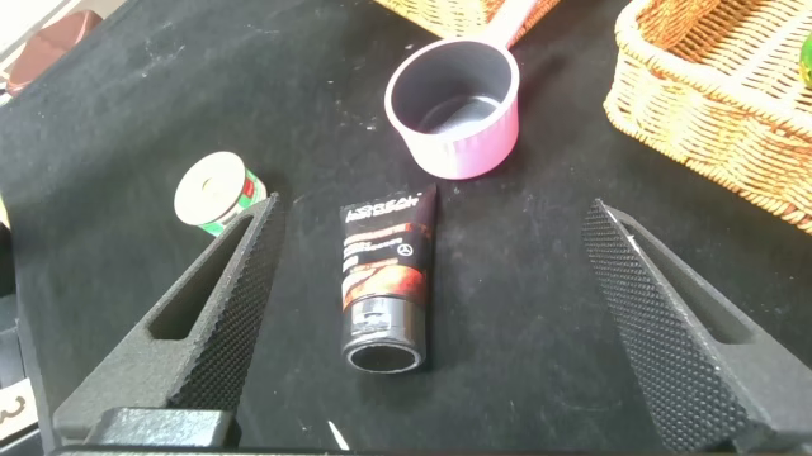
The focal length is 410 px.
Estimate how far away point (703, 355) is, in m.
0.072
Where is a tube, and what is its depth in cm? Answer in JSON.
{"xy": [390, 222], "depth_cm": 28.0}
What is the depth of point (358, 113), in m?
0.359
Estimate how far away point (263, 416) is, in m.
0.271
